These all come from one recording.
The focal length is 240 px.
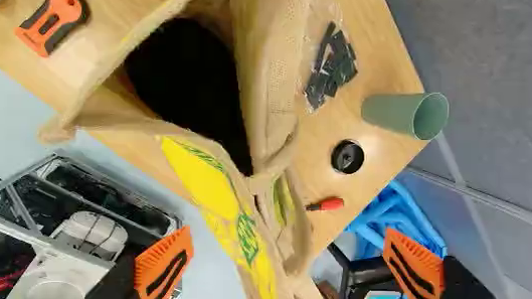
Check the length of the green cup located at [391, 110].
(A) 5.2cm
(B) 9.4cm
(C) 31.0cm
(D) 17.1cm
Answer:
D
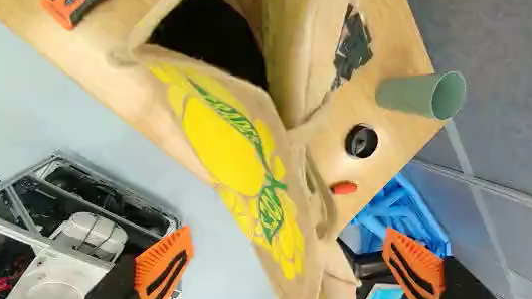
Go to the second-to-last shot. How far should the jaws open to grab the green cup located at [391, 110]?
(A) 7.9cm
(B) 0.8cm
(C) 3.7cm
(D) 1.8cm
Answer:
A
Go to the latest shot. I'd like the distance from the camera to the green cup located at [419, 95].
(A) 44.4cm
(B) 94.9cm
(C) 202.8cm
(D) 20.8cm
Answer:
A
